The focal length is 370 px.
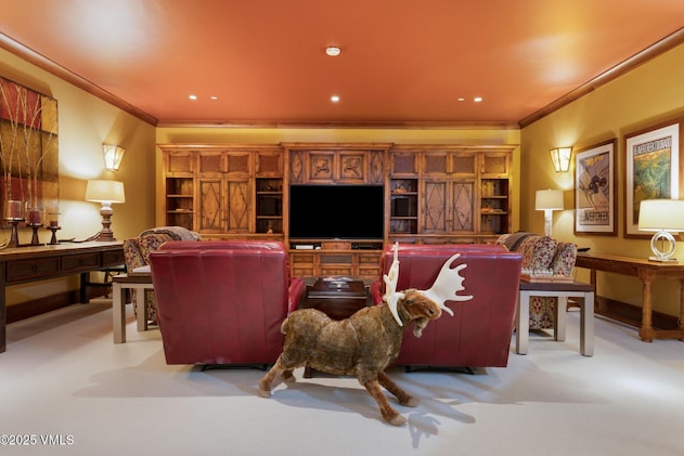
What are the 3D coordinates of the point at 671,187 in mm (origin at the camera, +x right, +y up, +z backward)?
(3077, 374, -3419)

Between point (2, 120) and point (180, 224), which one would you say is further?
point (180, 224)

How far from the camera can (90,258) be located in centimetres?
366

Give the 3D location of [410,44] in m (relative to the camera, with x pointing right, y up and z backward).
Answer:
(0.65, 1.75, -3.52)

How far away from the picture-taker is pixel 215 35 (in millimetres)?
3378

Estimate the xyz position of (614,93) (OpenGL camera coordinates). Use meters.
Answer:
(3.13, 1.55, -4.22)

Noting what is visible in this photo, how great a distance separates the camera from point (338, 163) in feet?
19.6

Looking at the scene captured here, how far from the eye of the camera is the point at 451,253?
2050mm

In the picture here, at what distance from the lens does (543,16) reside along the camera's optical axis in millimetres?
3043

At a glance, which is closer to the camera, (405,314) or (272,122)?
(405,314)

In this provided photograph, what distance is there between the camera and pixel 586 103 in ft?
15.4

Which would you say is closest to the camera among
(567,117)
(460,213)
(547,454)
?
(547,454)

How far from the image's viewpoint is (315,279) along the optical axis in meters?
3.35

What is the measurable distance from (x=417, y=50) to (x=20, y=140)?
4098 mm

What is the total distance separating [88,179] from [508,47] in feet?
16.9

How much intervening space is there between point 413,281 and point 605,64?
12.3ft

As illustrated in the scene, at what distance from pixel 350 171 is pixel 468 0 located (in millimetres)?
3368

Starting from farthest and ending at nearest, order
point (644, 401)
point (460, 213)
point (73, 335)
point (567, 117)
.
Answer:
point (460, 213)
point (567, 117)
point (73, 335)
point (644, 401)

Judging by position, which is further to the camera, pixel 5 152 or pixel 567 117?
pixel 567 117

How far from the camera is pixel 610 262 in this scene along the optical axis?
356 centimetres

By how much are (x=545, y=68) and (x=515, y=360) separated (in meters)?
3.27

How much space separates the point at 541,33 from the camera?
330 centimetres

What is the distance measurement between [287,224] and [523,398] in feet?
14.5
